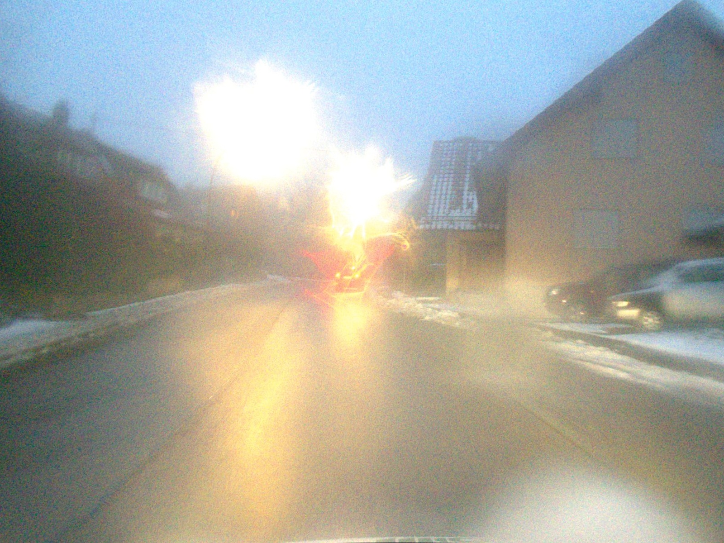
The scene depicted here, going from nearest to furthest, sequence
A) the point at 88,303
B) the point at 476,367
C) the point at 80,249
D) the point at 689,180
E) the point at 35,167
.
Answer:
the point at 476,367, the point at 35,167, the point at 80,249, the point at 88,303, the point at 689,180

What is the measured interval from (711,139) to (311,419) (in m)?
19.2

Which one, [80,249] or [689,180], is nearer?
[80,249]

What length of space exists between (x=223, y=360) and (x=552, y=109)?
46.8ft

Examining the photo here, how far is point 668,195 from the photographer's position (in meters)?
21.8

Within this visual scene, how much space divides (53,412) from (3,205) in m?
9.55

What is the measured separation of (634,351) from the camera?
1289 cm

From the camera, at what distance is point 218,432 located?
6981 mm

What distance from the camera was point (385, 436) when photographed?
7.15 metres

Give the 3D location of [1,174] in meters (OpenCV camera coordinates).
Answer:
(-7.42, -1.90, 15.43)

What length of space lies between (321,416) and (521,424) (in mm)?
2075

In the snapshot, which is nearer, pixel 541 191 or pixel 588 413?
pixel 588 413

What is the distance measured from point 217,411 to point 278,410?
68 centimetres

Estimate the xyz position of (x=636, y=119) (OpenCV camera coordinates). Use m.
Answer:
(8.66, -4.56, 22.65)

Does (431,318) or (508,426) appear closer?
(508,426)

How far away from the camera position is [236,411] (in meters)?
8.05

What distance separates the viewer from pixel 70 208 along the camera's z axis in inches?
708

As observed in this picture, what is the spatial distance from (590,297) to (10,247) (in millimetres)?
14787

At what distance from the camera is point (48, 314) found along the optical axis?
17.9m

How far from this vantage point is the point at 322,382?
10.3 m

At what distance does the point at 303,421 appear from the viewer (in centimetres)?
757

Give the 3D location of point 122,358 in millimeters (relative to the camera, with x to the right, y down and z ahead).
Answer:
(-4022, 1399, 12502)

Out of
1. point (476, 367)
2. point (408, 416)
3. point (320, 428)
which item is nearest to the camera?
point (320, 428)
